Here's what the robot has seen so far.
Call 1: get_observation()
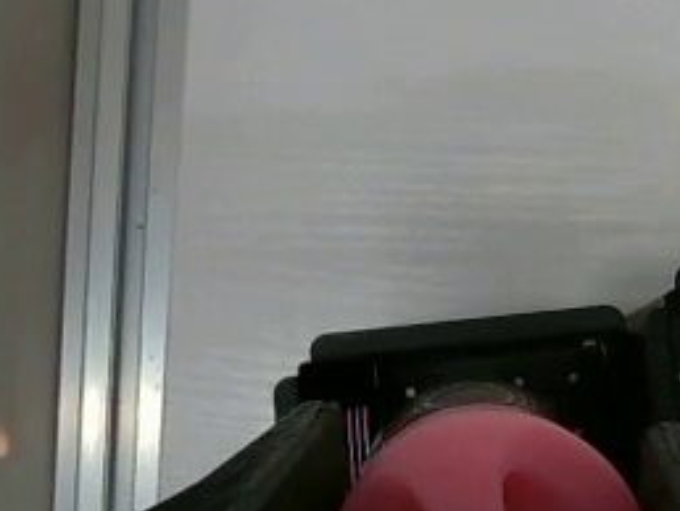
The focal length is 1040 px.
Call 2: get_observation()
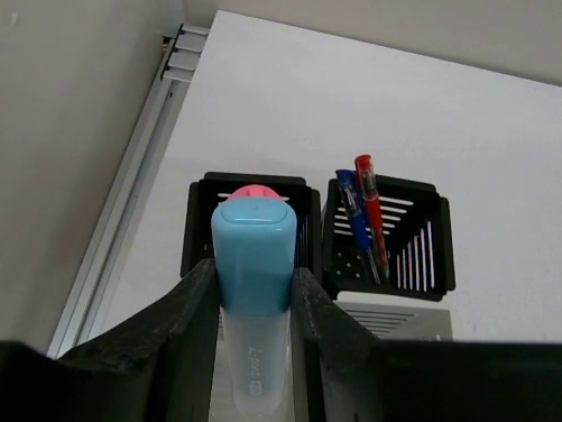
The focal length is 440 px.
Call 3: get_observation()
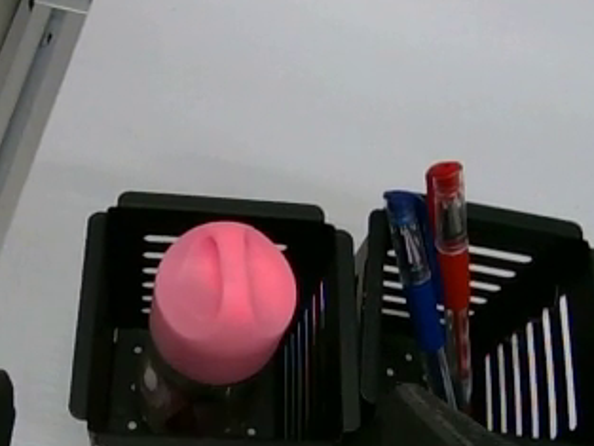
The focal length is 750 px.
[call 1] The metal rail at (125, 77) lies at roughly 0.376 meters from the camera.
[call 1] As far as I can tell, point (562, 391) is 0.233 meters from the camera.
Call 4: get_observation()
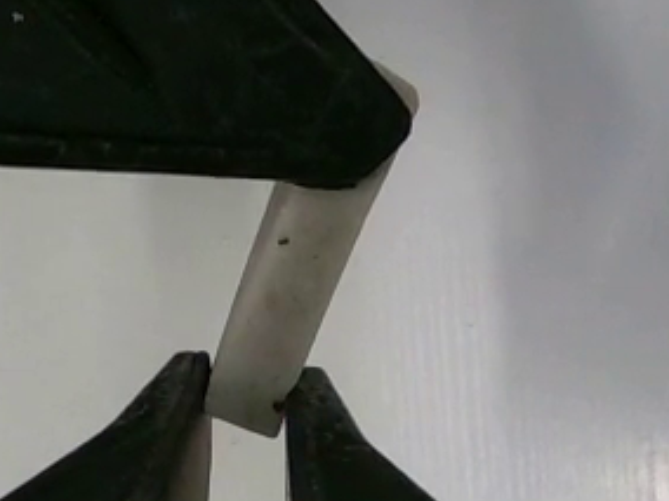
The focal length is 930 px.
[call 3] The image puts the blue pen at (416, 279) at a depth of 0.264 meters.
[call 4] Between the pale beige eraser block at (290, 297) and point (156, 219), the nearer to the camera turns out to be the pale beige eraser block at (290, 297).
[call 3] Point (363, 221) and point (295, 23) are 0.129 meters apart.
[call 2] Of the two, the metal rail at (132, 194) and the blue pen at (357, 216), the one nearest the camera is the blue pen.
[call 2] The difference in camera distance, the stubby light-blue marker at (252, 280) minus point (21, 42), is -0.138 meters.
